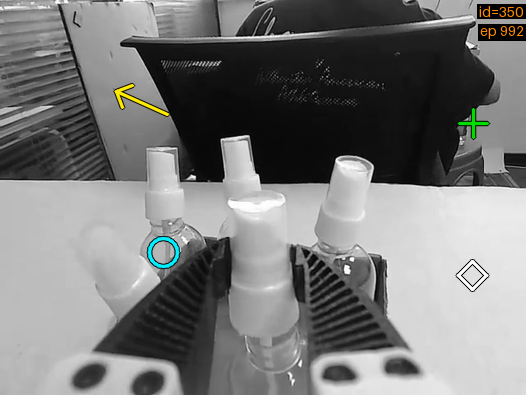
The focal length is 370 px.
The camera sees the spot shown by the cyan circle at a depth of 22cm.
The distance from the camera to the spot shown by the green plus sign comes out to 193cm.
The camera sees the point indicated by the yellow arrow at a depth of 121cm.
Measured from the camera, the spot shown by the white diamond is 33cm away.
